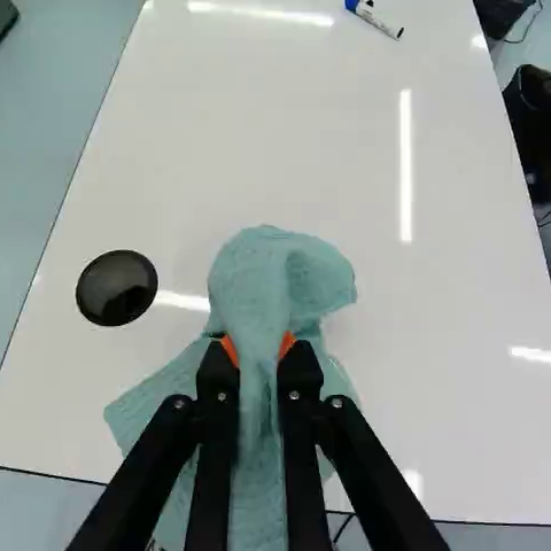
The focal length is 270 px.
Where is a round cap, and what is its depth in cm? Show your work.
Pixel: (116, 287)
Opposite edges: (76, 288), (157, 288)
Span in pixels = 157 - 76 = 81 px
True span ≈ 9.1 cm
Depth = focal length · true span / span in pixels = 270 · 9.1 / 81 = 30.3 cm
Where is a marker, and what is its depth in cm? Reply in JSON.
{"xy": [374, 18], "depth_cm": 44.8}
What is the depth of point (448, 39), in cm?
45.3
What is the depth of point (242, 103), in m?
0.396
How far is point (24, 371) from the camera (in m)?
0.276
